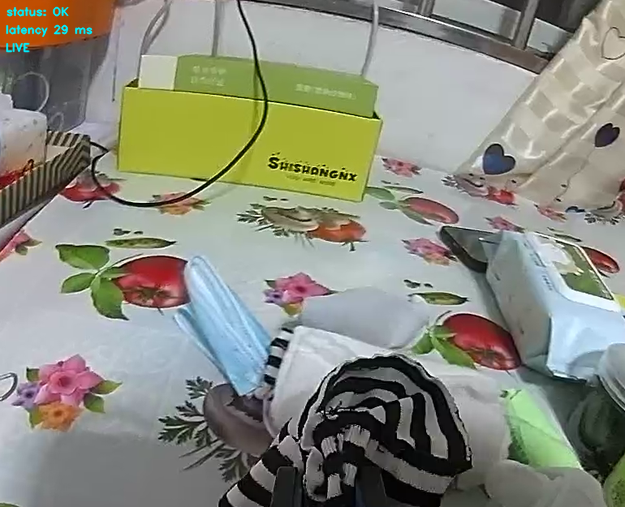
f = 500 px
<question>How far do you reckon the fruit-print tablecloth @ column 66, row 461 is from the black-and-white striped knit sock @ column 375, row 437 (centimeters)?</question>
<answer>16.6 cm.</answer>
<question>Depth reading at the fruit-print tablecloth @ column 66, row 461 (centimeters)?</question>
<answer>20.4 cm.</answer>
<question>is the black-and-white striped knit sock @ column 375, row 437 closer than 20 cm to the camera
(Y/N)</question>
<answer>Y.</answer>
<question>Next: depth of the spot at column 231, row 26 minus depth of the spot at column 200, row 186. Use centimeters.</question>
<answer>12.8 cm.</answer>
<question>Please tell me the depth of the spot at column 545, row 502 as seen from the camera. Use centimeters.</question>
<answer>18.6 cm.</answer>
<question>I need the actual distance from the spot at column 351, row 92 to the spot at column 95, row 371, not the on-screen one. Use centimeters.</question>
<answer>36.6 cm.</answer>
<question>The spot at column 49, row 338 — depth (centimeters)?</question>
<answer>27.4 cm.</answer>
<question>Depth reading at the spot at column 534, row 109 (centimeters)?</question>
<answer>64.5 cm.</answer>
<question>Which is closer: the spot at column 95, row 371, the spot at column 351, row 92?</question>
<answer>The spot at column 95, row 371.</answer>
